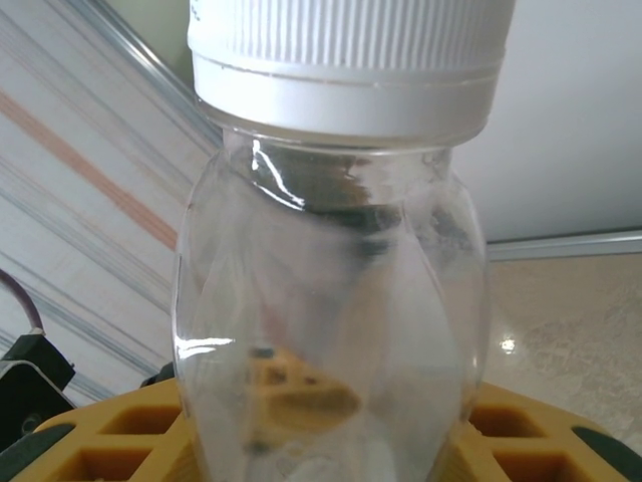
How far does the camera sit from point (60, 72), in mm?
about 711 millimetres
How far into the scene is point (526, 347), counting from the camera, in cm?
about 55.3 centimetres
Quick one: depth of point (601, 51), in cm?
about 46.1 centimetres
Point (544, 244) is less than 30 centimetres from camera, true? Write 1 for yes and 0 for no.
0
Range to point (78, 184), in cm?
about 71.2 centimetres
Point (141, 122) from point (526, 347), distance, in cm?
about 78.5 centimetres
